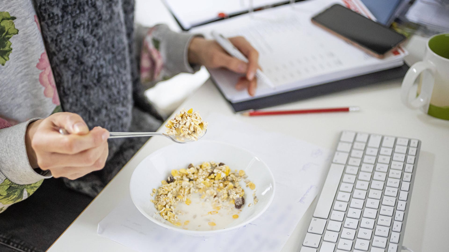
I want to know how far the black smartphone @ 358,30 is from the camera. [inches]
35.7 inches.
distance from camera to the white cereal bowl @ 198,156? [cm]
69.5 centimetres.
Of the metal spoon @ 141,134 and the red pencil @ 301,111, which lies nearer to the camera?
The metal spoon.
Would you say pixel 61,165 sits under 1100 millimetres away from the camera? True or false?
True.
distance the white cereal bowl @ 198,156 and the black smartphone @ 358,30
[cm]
39.2 centimetres.
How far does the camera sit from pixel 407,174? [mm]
681 millimetres.
